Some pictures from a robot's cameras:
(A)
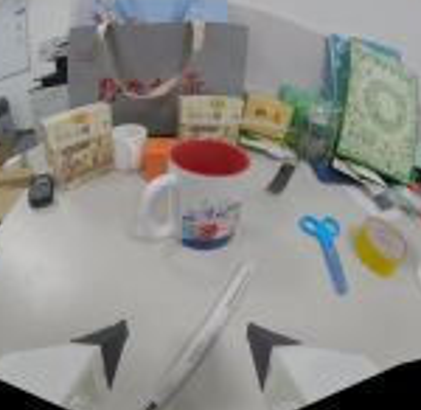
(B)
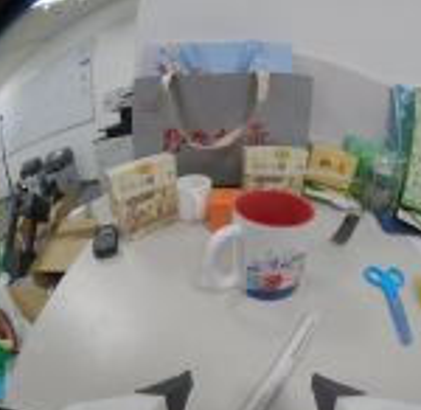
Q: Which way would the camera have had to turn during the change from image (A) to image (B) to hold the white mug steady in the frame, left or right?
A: right
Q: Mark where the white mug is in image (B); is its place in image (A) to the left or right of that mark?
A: left
